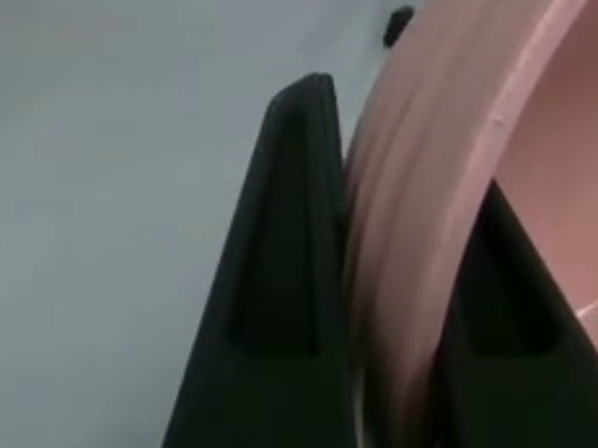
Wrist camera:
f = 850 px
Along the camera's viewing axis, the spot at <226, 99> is 356 mm out.
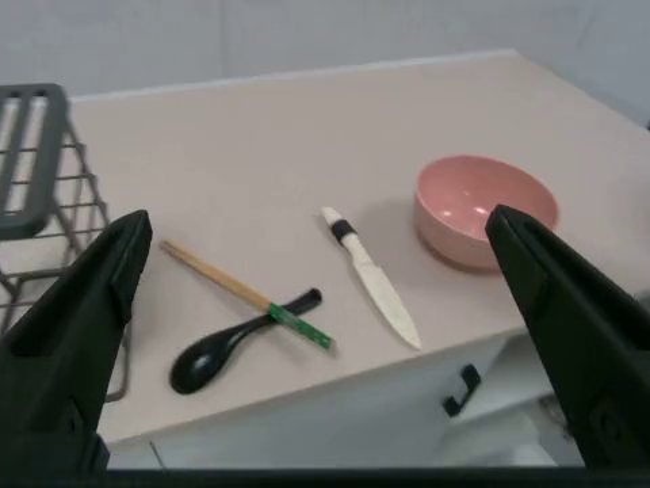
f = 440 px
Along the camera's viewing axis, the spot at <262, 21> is 743 mm out.
